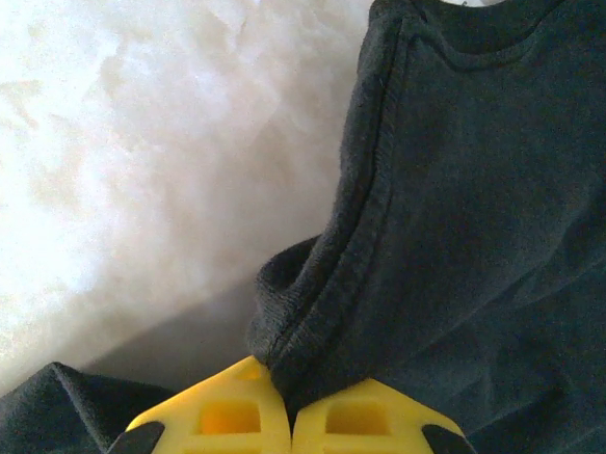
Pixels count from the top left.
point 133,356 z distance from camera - 16cm
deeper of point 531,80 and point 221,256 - point 531,80
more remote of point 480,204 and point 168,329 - point 480,204
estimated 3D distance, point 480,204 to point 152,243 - 15cm
